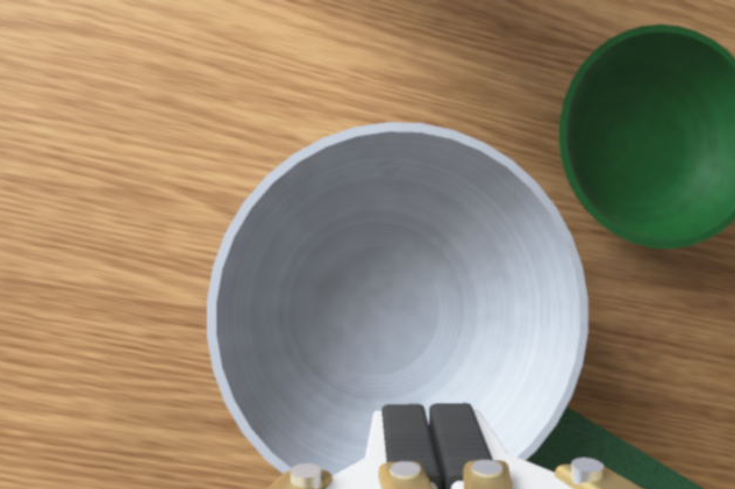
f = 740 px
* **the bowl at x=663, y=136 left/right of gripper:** Right.
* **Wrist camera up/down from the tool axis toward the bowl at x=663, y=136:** Up.
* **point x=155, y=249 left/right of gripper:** Left.
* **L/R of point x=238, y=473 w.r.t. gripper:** Left.
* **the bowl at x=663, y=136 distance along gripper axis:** 0.190m.
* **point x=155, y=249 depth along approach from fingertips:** 0.151m.
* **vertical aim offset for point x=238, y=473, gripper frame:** 0.076m down.
